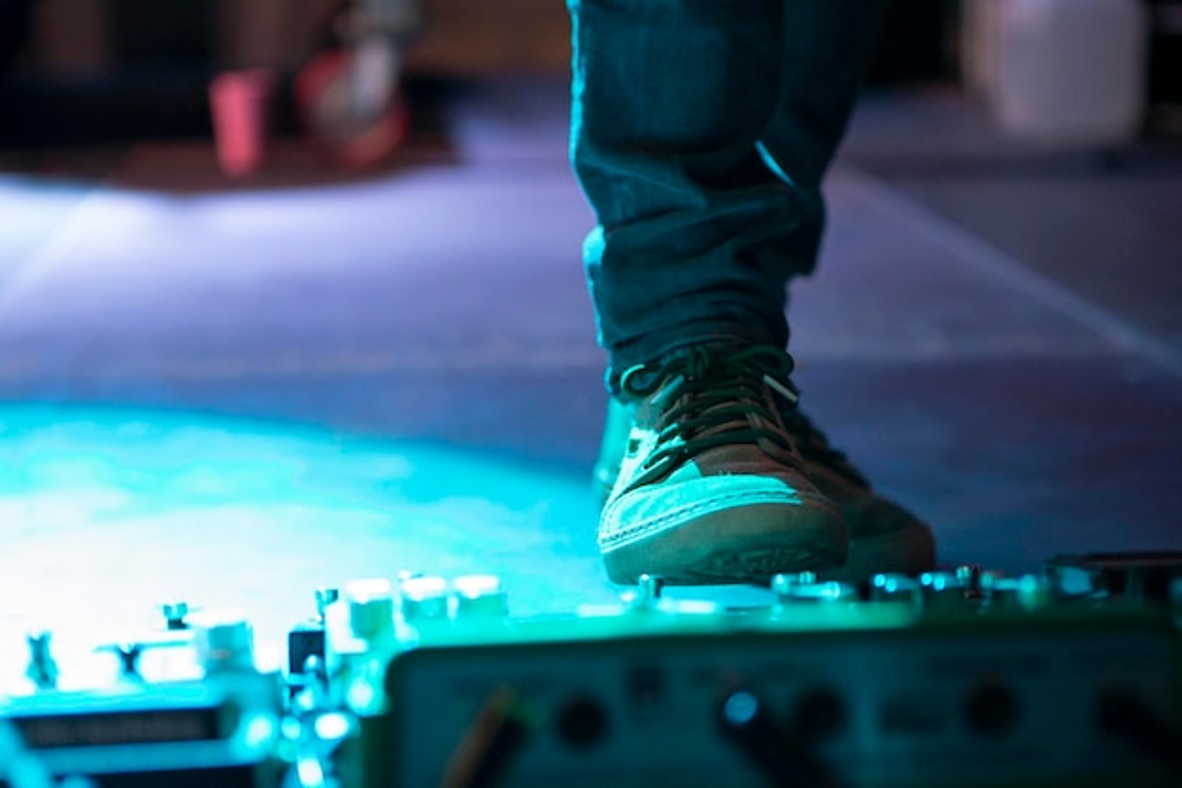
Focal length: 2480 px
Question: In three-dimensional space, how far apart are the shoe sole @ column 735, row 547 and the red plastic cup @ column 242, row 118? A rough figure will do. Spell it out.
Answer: seven feet

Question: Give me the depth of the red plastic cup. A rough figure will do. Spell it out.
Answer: ten feet

